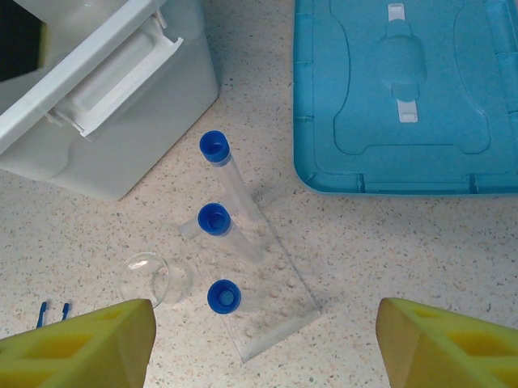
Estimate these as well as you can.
1. Relative to my fingertips, how far to the side is the white bin at pixel 121,145?
My estimate is 13.2 cm to the left.
2. How much more must the gripper move forward for its fingers to be level with the white bin at pixel 121,145?
21.7 cm.
